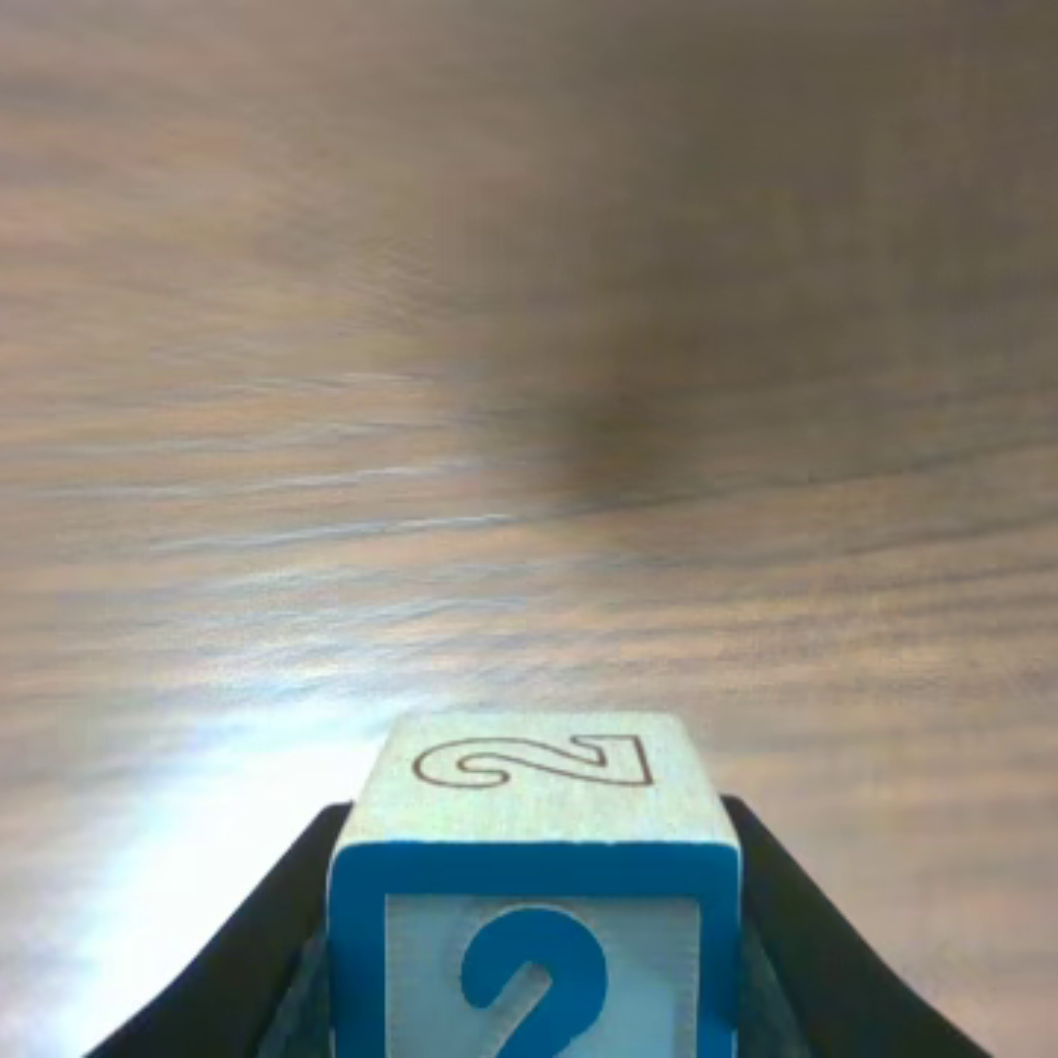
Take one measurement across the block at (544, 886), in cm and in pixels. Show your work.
True span ≈ 3.0 cm
Edges: (330, 886), (739, 886)
Apparent span = 739 - 330 = 409 px
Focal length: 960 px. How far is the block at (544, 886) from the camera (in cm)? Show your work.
Distance from the camera = focal length * true span / apparent span = 960 * 3.0 / 409 = 7.0 cm
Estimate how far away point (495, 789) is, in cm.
7.8
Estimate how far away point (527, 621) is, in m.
0.154
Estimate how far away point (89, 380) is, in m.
0.155
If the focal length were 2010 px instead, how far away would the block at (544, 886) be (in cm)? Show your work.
Distance from the camera = focal length * true span / apparent span = 2010 * 3.0 / 409 = 14.7 cm
